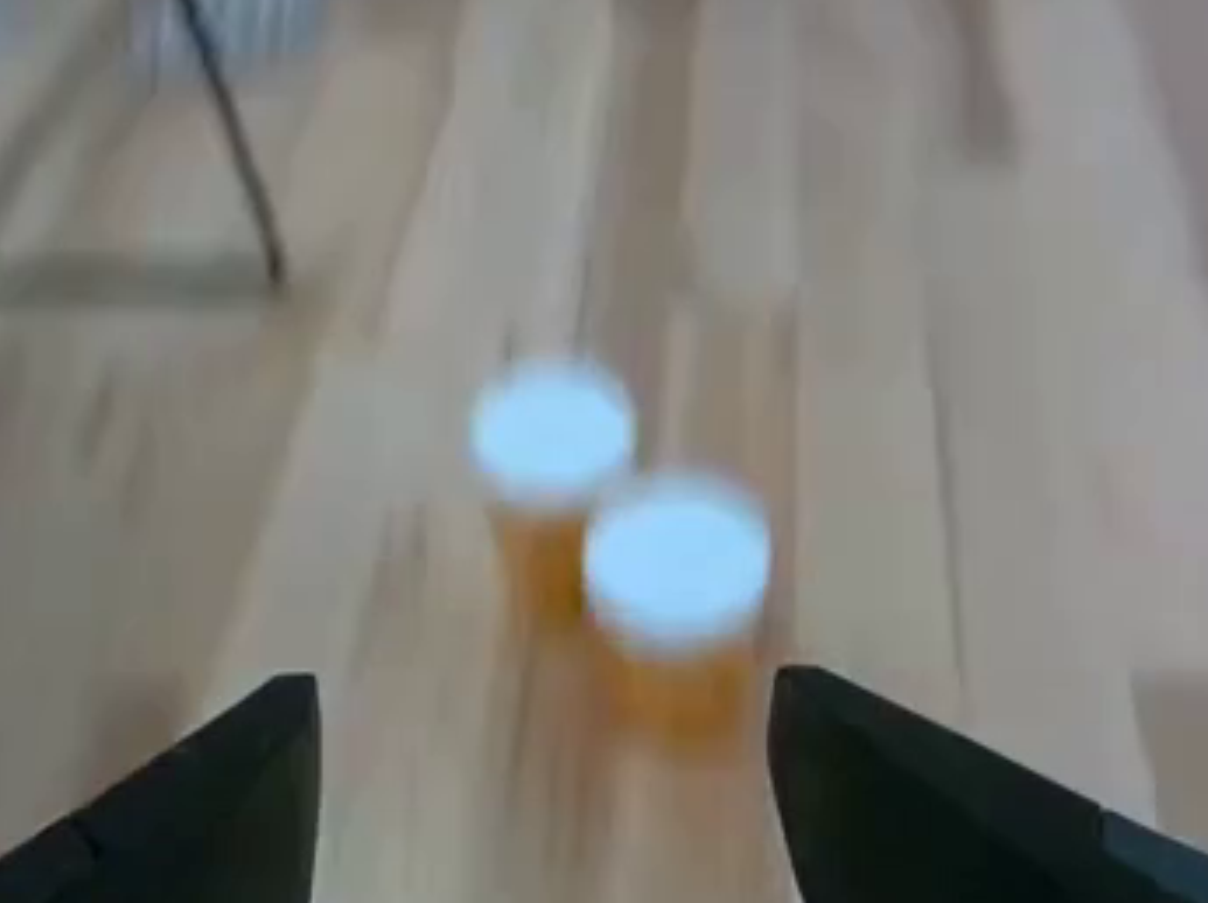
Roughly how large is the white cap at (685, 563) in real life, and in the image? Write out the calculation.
Actual span ≈ 4.3 cm
Opposite edges: (586, 563), (768, 563)
Span in pixels = 768 - 586 = 182 px
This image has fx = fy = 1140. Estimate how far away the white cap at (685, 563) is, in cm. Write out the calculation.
Depth = focal length · actual span / span in pixels = 1140 · 4.3 / 182 = 26.9 cm
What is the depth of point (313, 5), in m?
0.593
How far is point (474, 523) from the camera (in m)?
0.375
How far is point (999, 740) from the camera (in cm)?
30.2
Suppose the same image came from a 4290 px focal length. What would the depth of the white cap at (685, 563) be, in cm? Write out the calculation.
Depth = focal length · actual span / span in pixels = 4290 · 4.3 / 182 = 101.4 cm
